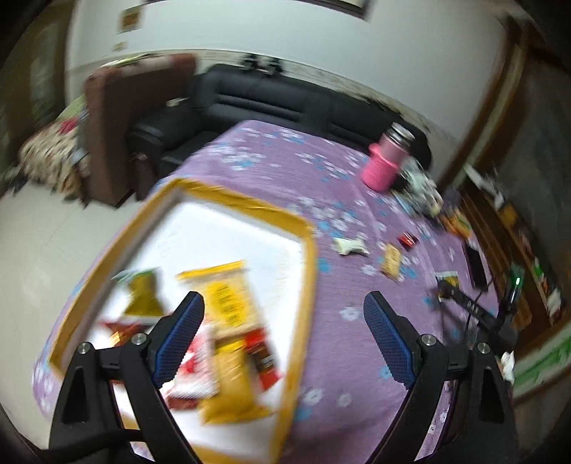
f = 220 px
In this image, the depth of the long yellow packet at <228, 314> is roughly 21.1cm.
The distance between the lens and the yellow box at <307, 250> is 29.5cm.
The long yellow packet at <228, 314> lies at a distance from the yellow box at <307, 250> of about 13.7cm.
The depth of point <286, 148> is 56.6cm.
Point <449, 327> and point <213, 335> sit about 39.7cm from each other.
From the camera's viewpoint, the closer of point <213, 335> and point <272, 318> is point <213, 335>.
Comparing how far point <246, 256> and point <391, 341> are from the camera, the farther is point <246, 256>.
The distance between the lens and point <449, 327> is 29.3cm.
